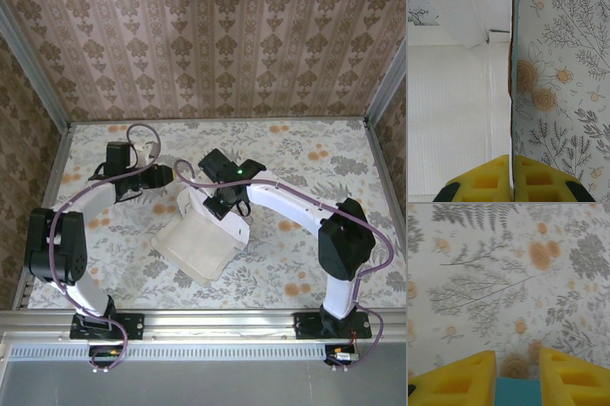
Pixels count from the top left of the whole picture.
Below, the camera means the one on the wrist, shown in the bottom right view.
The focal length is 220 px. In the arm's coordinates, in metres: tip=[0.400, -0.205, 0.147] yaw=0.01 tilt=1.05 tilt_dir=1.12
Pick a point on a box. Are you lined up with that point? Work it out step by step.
Box: at (518, 396)
Where the gripper would land if it went straight down: (424, 371)
Gap right in the image ≈ 0.063 m
Gap up in the image ≈ -0.020 m
Image right, in the arm's axes = (cos(yaw), sin(yaw)) = (cos(0.01), sin(0.01)) = (1.000, 0.010)
Image up, in the arm's axes = (-sin(yaw), cos(yaw)) = (-0.010, 1.000)
Move = gap right × image right + gap up × image up = 0.063 × (1.000, 0.010) + (-0.020) × (-0.010, 1.000) = (0.063, -0.019) m
New position = tip + move = (0.400, -0.205) + (0.063, -0.019) = (0.463, -0.224) m
Distance to move = √(0.063² + (-0.019)²) = 0.066 m
Lined up (within 0.02 m)? 0.066 ≥ 0.02, so no
